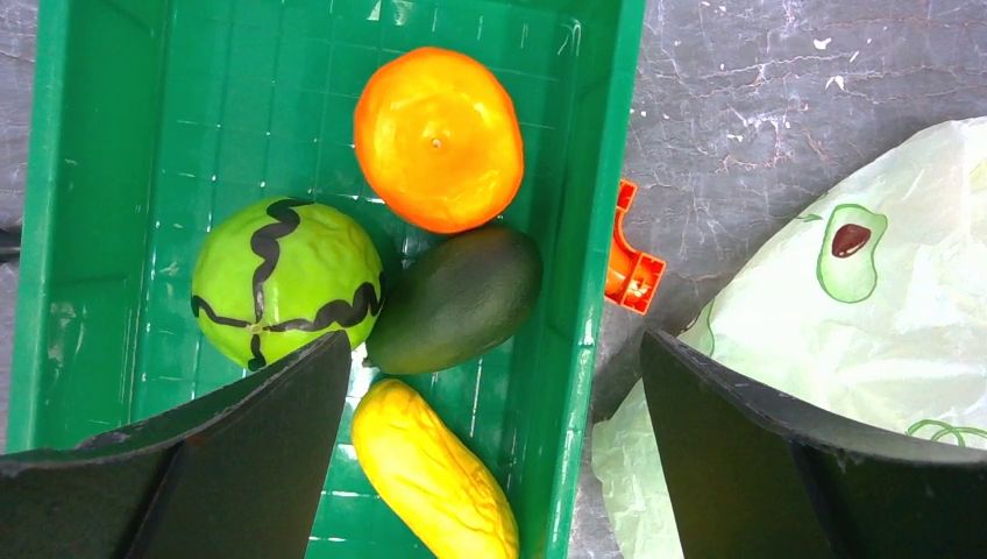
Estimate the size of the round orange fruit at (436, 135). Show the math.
Real size ≈ 8.0 cm
Edge pixels: (398, 59), (481, 224)
Size in pixels = √((481 − 398)² + (224 − 59)²) = 185 px
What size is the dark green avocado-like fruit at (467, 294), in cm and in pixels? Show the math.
Real size ≈ 9.6 cm
Edge pixels: (367, 352), (539, 254)
Size in pixels = √((539 − 367)² + (352 − 254)²) = 198 px
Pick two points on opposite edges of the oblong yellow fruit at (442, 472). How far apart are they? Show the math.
Real size ≈ 4.5 cm
Edge pixels: (397, 514), (468, 449)
Size in pixels = √((468 − 397)² + (514 − 449)²) = 96 px
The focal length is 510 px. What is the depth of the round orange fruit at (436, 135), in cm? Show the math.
Depth = focal length × real size ÷ size in pixels = 510 × 8.0 ÷ 185 = 22.1 cm
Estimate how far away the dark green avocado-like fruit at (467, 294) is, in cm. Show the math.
Depth = focal length × real size ÷ size in pixels = 510 × 9.6 ÷ 198 = 24.7 cm
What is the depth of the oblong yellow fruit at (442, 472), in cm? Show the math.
Depth = focal length × real size ÷ size in pixels = 510 × 4.5 ÷ 96 = 23.9 cm
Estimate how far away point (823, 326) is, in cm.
27.2
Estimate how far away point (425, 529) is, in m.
0.243
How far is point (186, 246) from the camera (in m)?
0.266
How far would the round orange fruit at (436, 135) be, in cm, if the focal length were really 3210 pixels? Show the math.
Depth = focal length × real size ÷ size in pixels = 3210 × 8.0 ÷ 185 = 138.8 cm
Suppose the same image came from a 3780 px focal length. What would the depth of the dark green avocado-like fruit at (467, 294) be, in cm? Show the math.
Depth = focal length × real size ÷ size in pixels = 3780 × 9.6 ÷ 198 = 183.3 cm
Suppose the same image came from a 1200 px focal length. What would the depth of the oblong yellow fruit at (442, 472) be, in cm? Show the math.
Depth = focal length × real size ÷ size in pixels = 1200 × 4.5 ÷ 96 = 56.2 cm
